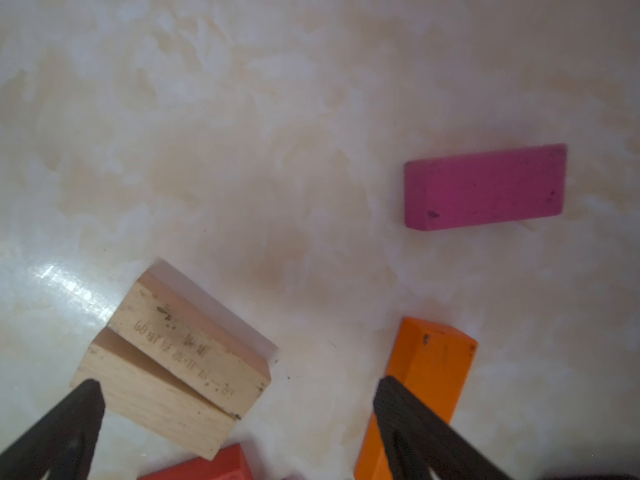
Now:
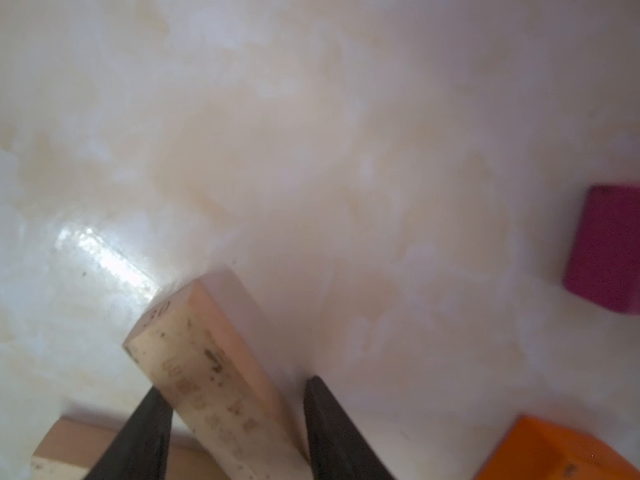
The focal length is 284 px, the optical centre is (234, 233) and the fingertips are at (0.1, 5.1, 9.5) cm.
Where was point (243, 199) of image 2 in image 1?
[207, 189]
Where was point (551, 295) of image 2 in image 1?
[400, 232]
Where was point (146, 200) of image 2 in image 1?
[145, 196]
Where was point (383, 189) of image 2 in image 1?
[290, 176]
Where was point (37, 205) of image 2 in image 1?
[72, 205]
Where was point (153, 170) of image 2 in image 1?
[149, 176]
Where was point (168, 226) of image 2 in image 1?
[160, 212]
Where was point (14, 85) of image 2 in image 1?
[61, 131]
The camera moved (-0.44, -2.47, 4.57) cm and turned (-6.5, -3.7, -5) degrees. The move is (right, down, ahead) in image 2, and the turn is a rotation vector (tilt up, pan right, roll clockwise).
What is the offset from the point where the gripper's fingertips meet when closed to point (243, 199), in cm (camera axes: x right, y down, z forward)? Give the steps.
In image 1: (207, 189)
Lens distortion: small
Corrected for the turn = (207, 189) rotated by (6.5, 3.7, 5) degrees = (230, 154)
Shift in y = 154 − 199 = -45 px
Pixels from centre = 154 − 233 = -79 px
Depth = (focal length × move down − pixels from centre × move ahead) ÷ shift = (284 × (-2.47) − (-79) × 4.57) ÷ (-45) = (-701.48 − (-361.03)) ÷ (-45) = -340.45 ÷ (-45) = 7.6 cm
Right of the camera = (x − centre x) × depth ÷ focal length = (243 − 234) × 7.6 ÷ 284 = 0.2 cm
Down from the camera = (y − centre y) × depth ÷ focal length = (199 − 233) × 7.6 ÷ 284 = -0.9 cm
Offset = (right, down, depth) − fingertips = (0.2, -0.9, 7.6) − (0.1, 5.1, 9.5) = (0.1, -6.0, -1.9) cm
Would closing now pinch that exact spot? no
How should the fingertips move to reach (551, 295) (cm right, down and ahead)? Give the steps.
In image 1: (400, 232)
Lens distortion: small
Corrected for the turn = (400, 232) rotated by (6.5, 3.7, 5) degrees = (427, 215)
Shift in x = 427 − 551 = -124 px
Pixels from centre = 427 − 234 = 193 px
Depth = (focal length × move right − pixels from centre × move ahead) ÷ shift = (284 × (-0.44) − 193 × 4.57) ÷ (-124) = (-124.96 − 882.01) ÷ (-124) = -1006.97 ÷ (-124) = 8.1 cm
Right of the camera = (x − centre x) × depth ÷ focal length = (551 − 234) × 8.1 ÷ 284 = 9.0 cm
Down from the camera = (y − centre y) × depth ÷ focal length = (295 − 233) × 8.1 ÷ 284 = 1.8 cm
Offset = (right, down, depth) − fingertips = (9.0, 1.8, 8.1) − (0.1, 5.1, 9.5) = (8.9, -3.3, -1.4) cm
Would closing now pinch that exact spot? no
